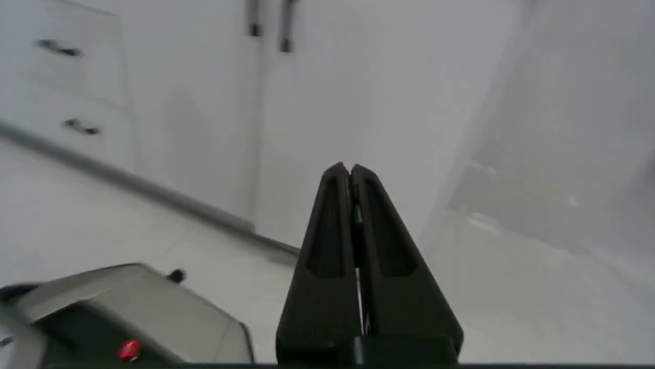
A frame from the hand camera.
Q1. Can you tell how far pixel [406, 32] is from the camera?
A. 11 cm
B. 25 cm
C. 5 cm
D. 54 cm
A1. D. 54 cm

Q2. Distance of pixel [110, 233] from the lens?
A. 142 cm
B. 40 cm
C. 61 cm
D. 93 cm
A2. D. 93 cm

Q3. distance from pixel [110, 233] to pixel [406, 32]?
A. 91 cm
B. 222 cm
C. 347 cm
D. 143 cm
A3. A. 91 cm

